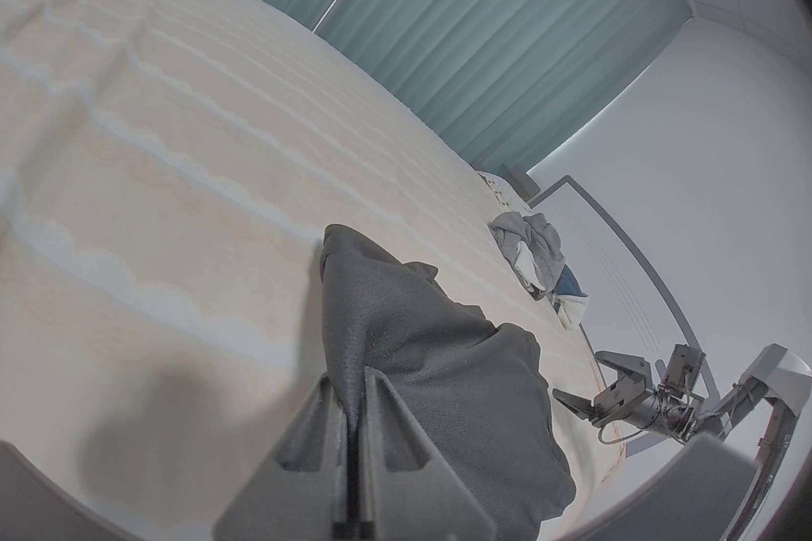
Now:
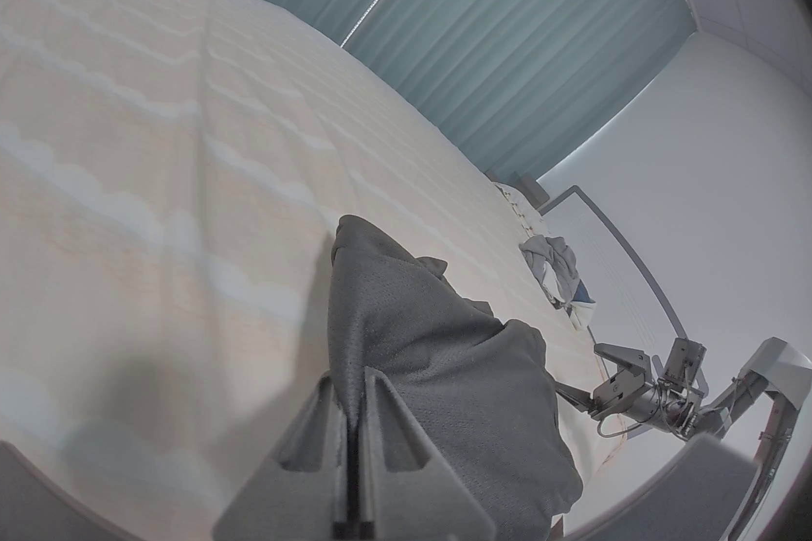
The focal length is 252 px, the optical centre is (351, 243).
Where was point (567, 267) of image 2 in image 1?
[547, 247]
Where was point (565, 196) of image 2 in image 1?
[556, 186]
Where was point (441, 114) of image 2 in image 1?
[420, 100]
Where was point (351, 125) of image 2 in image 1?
[215, 48]
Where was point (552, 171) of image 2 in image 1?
[543, 161]
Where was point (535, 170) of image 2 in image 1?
[525, 161]
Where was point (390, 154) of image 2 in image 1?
[265, 78]
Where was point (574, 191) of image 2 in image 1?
[566, 182]
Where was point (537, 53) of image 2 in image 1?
[521, 35]
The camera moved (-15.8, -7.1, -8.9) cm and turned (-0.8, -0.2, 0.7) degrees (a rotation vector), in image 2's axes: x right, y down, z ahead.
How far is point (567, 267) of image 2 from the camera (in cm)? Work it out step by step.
Match in image 1: (547, 247)
Lens distortion: too large to triangulate
Depth ≈ 59.8 cm
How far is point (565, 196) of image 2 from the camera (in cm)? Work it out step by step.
Match in image 1: (556, 186)
Lens distortion: too large to triangulate
Depth ≈ 138.8 cm
